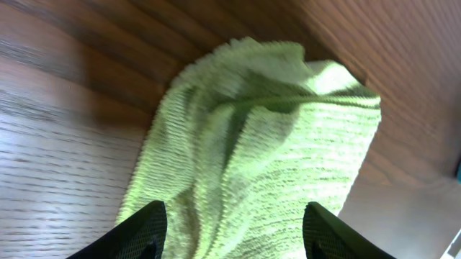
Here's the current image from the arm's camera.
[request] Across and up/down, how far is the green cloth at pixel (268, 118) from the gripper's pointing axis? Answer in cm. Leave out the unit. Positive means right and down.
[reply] [1.9, -2.4]
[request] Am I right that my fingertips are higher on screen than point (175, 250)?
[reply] yes
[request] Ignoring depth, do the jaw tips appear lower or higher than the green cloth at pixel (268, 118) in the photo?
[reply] lower
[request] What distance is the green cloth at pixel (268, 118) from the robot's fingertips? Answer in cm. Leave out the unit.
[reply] 5.1
